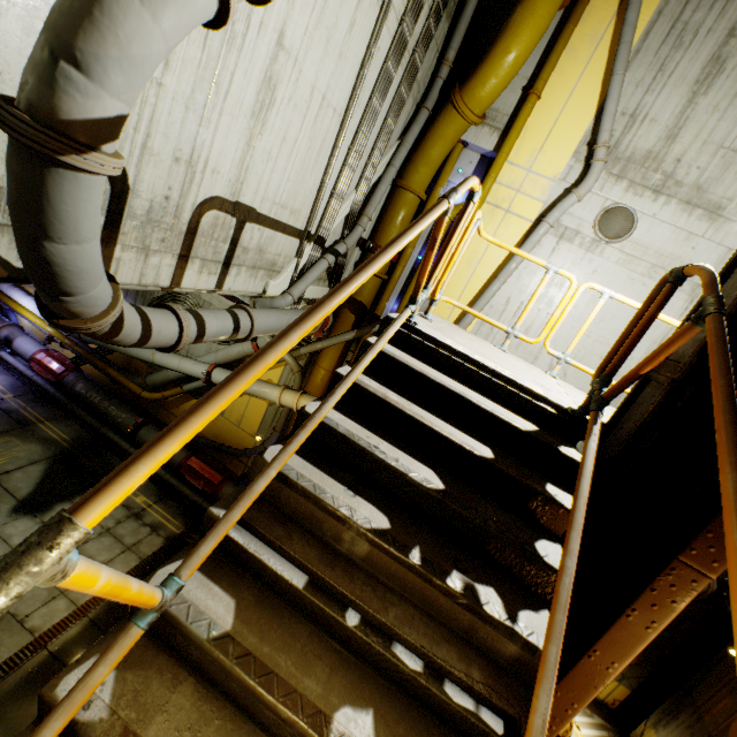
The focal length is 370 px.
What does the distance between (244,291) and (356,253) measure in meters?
4.08

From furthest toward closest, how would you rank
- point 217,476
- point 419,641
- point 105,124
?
point 217,476 > point 105,124 > point 419,641

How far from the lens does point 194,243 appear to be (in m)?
4.93

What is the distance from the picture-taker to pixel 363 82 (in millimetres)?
6129

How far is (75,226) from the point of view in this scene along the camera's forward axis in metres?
2.55

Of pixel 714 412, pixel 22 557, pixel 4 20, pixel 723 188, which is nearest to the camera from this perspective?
pixel 22 557

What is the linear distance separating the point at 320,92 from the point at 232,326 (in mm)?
3789

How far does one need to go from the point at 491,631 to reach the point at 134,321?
13.6 feet

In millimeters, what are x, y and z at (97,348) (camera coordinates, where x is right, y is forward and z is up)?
(-9883, 13430, 734)

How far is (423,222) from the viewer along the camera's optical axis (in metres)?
2.25

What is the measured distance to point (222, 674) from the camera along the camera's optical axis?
5.62 ft

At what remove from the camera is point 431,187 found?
375 inches

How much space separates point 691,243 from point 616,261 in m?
1.36

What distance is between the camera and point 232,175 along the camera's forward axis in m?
4.91

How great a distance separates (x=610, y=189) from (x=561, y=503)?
325 inches

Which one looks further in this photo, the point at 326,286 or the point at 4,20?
the point at 326,286

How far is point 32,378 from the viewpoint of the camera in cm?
1237

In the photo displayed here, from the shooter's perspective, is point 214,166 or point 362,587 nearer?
point 362,587

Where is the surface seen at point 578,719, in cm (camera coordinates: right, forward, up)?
(512, 898, -854)

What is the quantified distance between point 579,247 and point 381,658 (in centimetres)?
903

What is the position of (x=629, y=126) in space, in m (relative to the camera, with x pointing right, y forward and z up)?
(5.46, 7.72, 5.08)

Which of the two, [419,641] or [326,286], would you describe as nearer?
[419,641]

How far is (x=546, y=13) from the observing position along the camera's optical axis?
6812 millimetres
